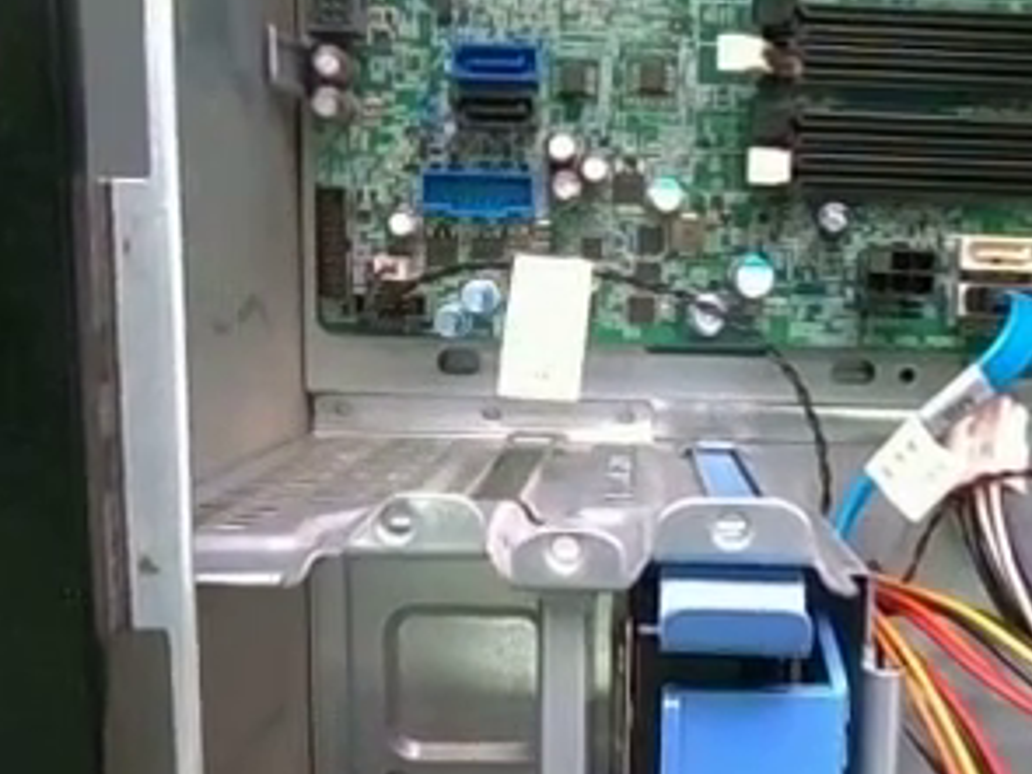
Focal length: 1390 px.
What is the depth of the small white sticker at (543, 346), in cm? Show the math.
Real span ≈ 2.4 cm
Opposite edges: (538, 397), (554, 258)
Apparent span = √((554 - 538)² + (397 - 258)²) = 140 px
Depth = focal length × real span / apparent span = 1390 × 2.4 / 140 = 23.8 cm
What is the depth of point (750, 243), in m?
0.280
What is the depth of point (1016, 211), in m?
0.281
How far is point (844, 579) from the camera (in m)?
0.156
